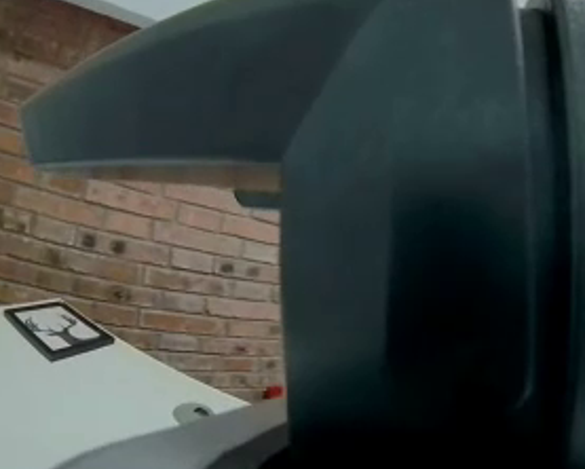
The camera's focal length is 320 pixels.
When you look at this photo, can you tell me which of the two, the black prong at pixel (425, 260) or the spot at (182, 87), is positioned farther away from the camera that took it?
The spot at (182, 87)
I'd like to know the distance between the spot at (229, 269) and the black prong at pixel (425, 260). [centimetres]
About 95.1 cm
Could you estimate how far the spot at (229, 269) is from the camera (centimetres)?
About 97.1 cm
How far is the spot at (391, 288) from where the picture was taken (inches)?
About 2.0 in
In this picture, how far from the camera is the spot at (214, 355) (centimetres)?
About 99.1 cm
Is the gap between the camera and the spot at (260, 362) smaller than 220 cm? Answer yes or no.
Yes
